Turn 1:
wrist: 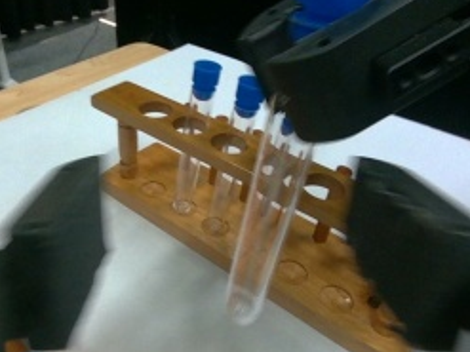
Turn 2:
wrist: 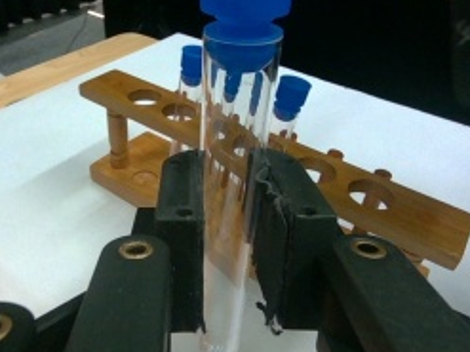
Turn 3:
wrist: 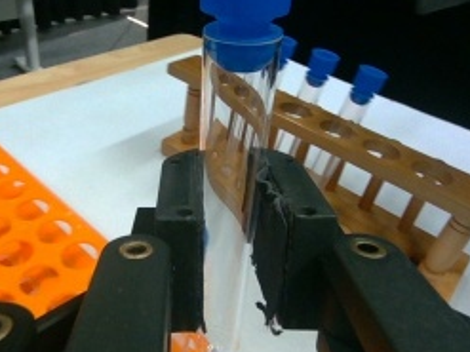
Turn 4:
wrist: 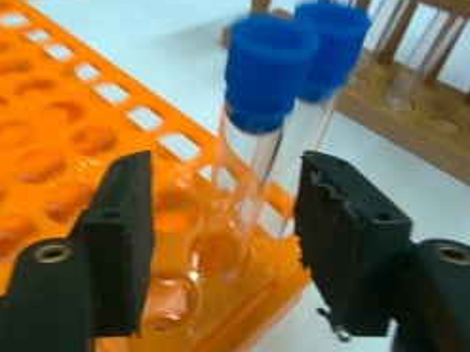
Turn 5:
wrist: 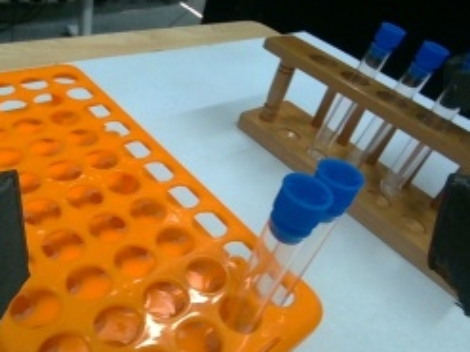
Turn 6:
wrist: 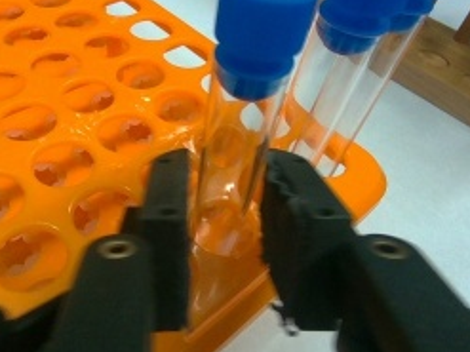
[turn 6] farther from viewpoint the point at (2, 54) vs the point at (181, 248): the point at (2, 54)
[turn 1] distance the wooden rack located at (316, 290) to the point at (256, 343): 2 inches
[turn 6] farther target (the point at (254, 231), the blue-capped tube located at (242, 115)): the point at (254, 231)
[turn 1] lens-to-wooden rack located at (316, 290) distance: 10 inches
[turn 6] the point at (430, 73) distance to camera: 10 inches
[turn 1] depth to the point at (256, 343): 10 inches
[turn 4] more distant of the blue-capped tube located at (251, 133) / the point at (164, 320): the point at (164, 320)
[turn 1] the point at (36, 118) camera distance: 16 inches
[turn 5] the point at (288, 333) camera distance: 7 inches
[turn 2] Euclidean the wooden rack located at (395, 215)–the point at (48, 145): 11 inches
